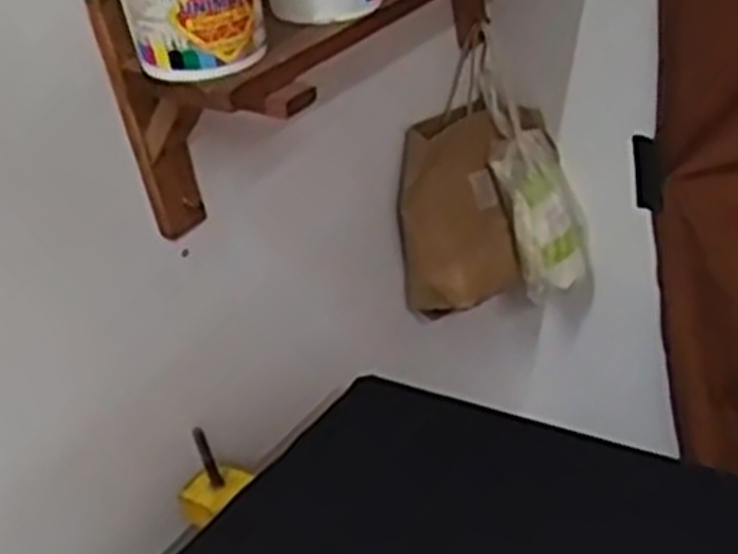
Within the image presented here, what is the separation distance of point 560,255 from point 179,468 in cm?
60.6

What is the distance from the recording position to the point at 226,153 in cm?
117.1

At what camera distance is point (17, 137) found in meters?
0.982

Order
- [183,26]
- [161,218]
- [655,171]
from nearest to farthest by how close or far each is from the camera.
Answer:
[183,26] < [161,218] < [655,171]

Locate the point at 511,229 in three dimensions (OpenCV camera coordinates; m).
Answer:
(0.199, -0.066, 1.450)

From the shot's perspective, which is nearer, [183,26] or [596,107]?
[183,26]

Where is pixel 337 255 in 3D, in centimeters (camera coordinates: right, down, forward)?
(-3.8, -2.7, 131.7)

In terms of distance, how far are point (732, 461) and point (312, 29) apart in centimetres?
86.0

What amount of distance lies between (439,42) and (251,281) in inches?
16.33

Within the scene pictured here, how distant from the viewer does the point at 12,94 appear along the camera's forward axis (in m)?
0.954

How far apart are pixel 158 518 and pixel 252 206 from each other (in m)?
0.364

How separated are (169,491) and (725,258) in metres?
0.745

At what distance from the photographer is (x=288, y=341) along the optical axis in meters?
1.262

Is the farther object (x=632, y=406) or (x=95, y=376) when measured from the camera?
(x=632, y=406)

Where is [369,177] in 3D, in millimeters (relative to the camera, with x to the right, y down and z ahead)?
(1, -126, 1341)

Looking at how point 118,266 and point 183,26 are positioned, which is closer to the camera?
point 183,26

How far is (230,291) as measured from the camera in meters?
1.196

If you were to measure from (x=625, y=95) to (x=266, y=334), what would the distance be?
1.844 ft

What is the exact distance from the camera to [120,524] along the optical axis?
1175 millimetres

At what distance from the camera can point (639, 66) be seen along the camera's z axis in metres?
1.321

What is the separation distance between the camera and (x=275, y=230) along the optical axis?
4.086 ft

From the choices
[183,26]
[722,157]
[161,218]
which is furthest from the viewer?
[722,157]

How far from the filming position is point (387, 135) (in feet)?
4.387
